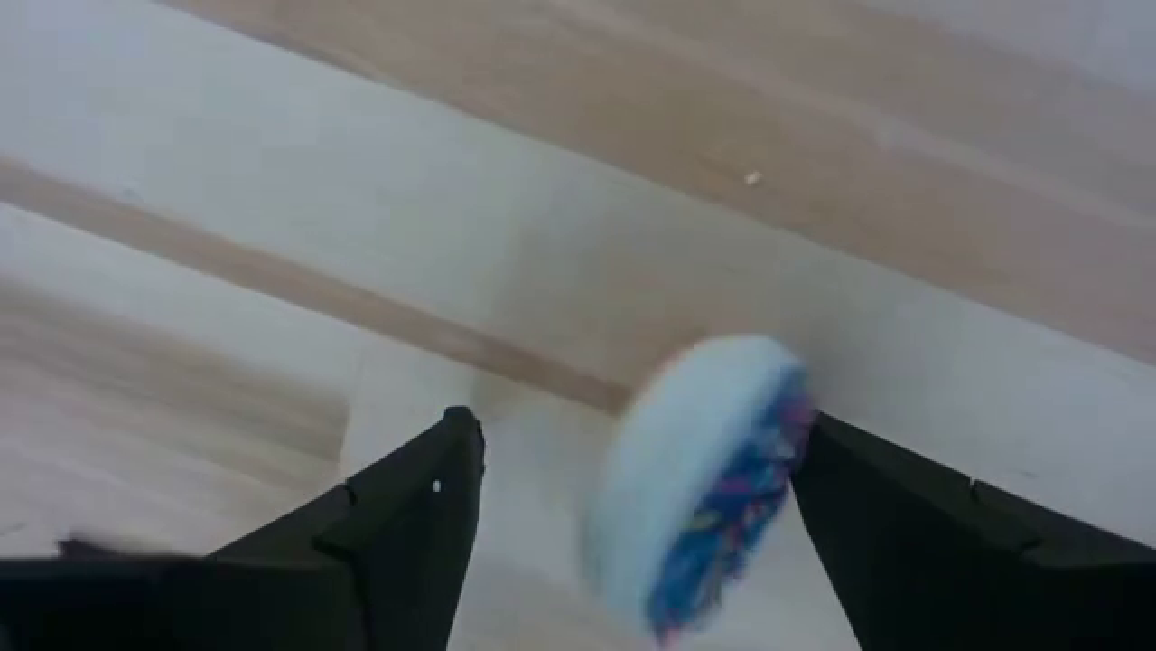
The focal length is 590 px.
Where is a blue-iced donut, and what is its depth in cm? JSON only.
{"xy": [703, 480], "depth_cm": 9.5}
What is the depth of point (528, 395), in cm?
11.4
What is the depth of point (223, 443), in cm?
12.5
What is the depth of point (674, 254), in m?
0.102
